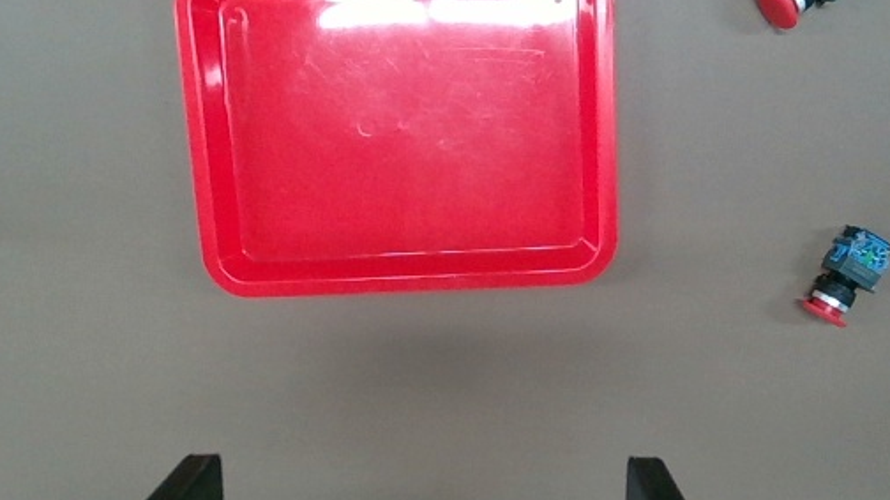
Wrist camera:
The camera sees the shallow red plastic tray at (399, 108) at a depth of 21.7 inches.
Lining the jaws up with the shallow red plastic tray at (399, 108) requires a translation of 1.8 inches left and 4.4 inches up.
